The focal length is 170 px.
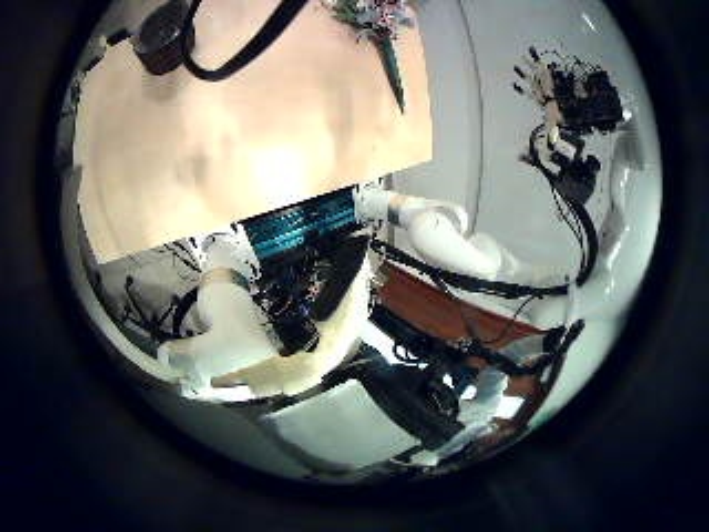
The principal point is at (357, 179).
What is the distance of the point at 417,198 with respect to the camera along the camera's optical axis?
1.413 ft

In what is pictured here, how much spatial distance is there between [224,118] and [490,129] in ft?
4.043

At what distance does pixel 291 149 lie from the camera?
0.350m

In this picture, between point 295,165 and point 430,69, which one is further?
point 430,69

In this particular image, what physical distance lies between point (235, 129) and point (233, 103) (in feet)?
0.176

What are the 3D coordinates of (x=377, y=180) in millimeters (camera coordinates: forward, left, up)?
(592, -73, -1)

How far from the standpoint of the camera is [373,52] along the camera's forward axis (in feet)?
1.471

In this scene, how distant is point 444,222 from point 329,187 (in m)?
0.280

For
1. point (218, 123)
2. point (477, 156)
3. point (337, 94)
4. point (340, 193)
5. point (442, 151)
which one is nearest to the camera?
point (218, 123)

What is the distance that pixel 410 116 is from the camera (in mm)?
604

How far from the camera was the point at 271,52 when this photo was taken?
0.280 m

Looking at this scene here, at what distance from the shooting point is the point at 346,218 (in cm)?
52.9

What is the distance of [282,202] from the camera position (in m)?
0.353

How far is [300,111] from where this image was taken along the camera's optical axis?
34.9 cm

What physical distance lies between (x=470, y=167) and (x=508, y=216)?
0.419 meters

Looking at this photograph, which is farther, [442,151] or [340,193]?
[442,151]

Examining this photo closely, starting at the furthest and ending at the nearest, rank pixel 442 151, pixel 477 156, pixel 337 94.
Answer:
pixel 442 151, pixel 477 156, pixel 337 94

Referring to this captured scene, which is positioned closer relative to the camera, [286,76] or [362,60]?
[286,76]

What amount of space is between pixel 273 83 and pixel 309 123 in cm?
11.9

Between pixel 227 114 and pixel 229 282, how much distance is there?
0.299 m

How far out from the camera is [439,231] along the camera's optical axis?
300 millimetres

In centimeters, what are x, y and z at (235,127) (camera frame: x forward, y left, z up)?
(27.2, 23.5, 10.2)

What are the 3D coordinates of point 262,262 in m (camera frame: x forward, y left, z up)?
(0.384, 0.253, -0.221)
